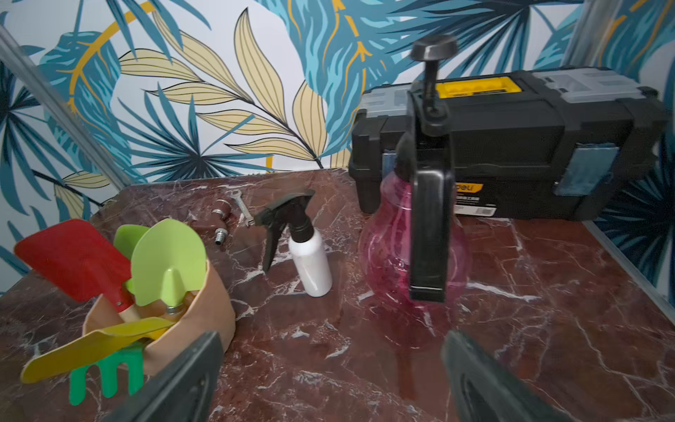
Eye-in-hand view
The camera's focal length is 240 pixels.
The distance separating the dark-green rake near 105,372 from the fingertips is 11in.
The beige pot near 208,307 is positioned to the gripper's left.
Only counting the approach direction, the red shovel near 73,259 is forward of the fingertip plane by 6in.
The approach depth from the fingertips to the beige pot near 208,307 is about 6in.
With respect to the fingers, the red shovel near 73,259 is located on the left.
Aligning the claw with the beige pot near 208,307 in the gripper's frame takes 6in left and 5in down.
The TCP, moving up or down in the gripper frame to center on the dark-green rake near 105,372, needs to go 6in down.
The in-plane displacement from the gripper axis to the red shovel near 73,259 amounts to 11in left and 3in down.
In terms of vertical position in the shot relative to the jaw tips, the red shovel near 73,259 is further up.
